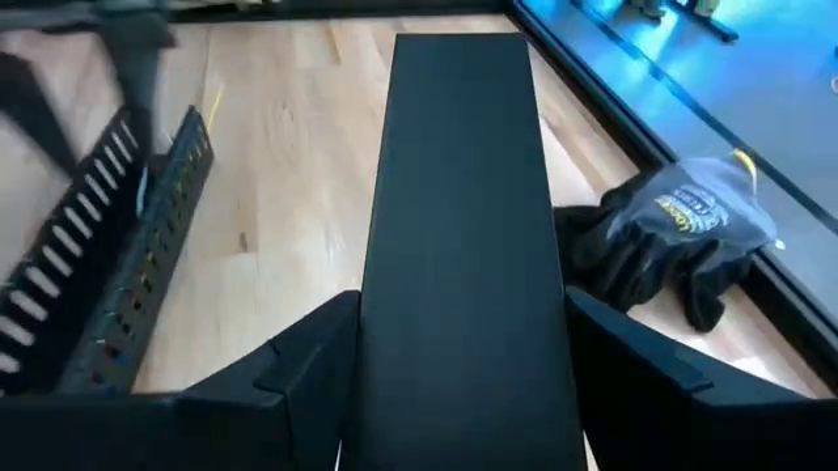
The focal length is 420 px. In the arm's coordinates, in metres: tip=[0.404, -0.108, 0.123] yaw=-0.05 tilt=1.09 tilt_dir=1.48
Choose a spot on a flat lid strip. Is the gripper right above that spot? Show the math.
Flat lid strip: at (461, 224)
Where the gripper would land: (460, 308)
Offset right in the picture ≈ -0.002 m
Offset up in the picture ≈ 0.014 m
Picture right, in the arm's axes = (cos(yaw), sin(yaw)) = (cos(-0.05), sin(-0.05)) = (0.999, -0.050)
Picture up, in the arm's axes = (-sin(yaw), cos(yaw)) = (0.050, 0.999)
Move = offset right × picture right + offset up × picture up = -0.002 × (0.999, -0.050) + 0.014 × (0.050, 0.999) = (-0.001, 0.014) m
New position = tip + move = (0.404, -0.108) + (-0.001, 0.014) = (0.403, -0.094) m
Distance to move = √((-0.001)² + 0.014²) = 0.014 m
Lined up (within 0.02 m)? 0.014 < 0.02, so yes
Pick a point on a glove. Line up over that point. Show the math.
Glove: at (681, 236)
Where the gripper would land: (460, 308)
Offset right in the picture ≈ 0.169 m
Offset up in the picture ≈ 0.125 m
Picture right, in the arm's axes = (cos(yaw), sin(yaw)) = (cos(-0.05), sin(-0.05)) = (0.999, -0.050)
Picture up, in the arm's axes = (-sin(yaw), cos(yaw)) = (0.050, 0.999)
Move = offset right × picture right + offset up × picture up = 0.169 × (0.999, -0.050) + 0.125 × (0.050, 0.999) = (0.175, 0.116) m
New position = tip + move = (0.404, -0.108) + (0.175, 0.116) = (0.579, 0.008) m
Distance to move = √(0.175² + 0.116²) = 0.210 m
Already lined up (within 0.02 m)? 0.210 ≥ 0.02, so no
